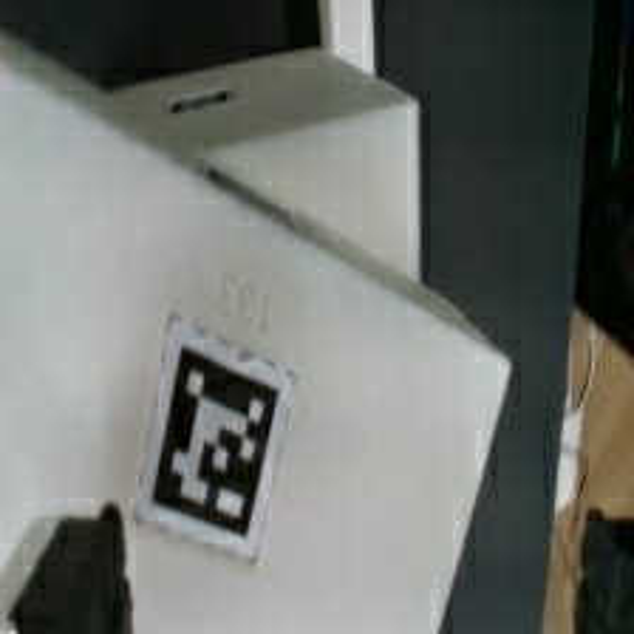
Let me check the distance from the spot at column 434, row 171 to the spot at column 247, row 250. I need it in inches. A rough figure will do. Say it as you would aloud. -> eight inches
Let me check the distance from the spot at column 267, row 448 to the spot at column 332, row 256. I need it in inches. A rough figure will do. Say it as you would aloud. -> one inch
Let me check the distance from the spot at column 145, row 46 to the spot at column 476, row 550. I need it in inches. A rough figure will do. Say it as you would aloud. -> twelve inches
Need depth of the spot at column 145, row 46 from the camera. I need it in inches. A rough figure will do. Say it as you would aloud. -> nine inches
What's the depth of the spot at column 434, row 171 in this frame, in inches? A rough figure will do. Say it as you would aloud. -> eleven inches
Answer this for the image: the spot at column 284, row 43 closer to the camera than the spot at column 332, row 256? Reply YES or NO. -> NO
